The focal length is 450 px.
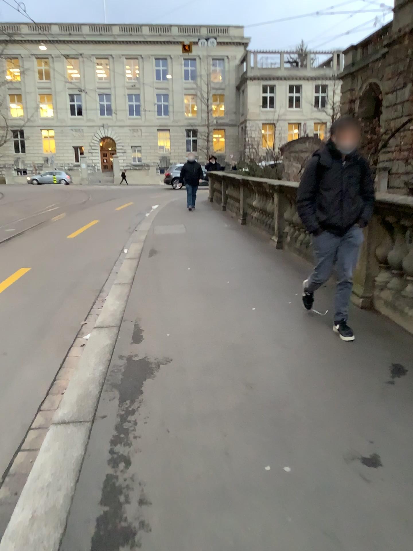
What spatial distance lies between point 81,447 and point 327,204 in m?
2.45

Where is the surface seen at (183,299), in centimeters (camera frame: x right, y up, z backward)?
(-24, -32, -484)

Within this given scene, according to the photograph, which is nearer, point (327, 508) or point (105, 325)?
point (327, 508)

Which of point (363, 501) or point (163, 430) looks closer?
point (363, 501)

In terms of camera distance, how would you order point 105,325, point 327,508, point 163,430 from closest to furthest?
point 327,508 < point 163,430 < point 105,325

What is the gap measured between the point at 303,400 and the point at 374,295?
195 cm

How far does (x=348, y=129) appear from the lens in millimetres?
3541

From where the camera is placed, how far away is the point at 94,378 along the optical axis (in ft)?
10.5

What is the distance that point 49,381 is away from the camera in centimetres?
336

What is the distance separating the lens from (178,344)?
12.2 feet

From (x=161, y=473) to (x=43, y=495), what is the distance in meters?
0.54

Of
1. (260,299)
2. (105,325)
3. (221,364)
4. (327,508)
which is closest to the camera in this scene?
(327,508)

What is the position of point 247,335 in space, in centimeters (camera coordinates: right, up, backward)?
(35, -56, -382)

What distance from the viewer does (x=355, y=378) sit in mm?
2990

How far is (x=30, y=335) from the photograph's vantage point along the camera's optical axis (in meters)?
4.22

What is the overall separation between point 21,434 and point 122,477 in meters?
0.89

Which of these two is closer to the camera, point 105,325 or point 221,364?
point 221,364

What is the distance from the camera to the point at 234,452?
231 centimetres

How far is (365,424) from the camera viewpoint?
2.49m

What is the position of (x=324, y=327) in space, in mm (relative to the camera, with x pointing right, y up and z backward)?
(1026, -497, -3916)

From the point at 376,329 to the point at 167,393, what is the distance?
1936 mm

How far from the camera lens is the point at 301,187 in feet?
12.1

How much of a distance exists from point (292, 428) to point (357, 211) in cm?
185
